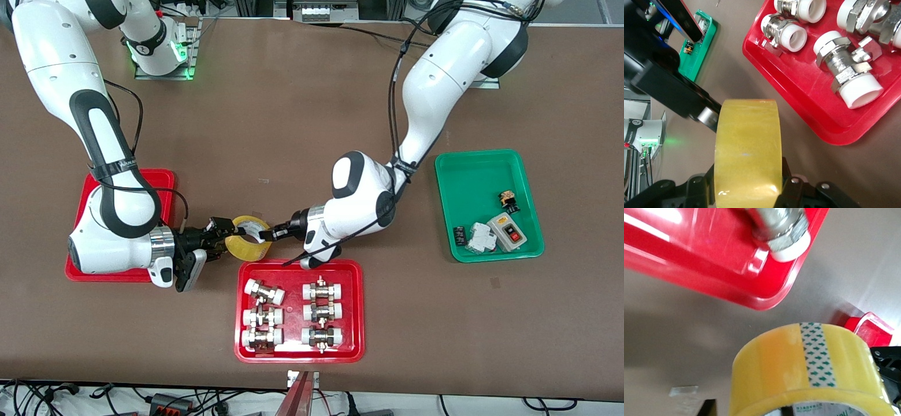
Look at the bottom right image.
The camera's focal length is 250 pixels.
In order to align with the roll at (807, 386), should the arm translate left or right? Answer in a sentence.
The roll at (807, 386) is positioned to the gripper's right.
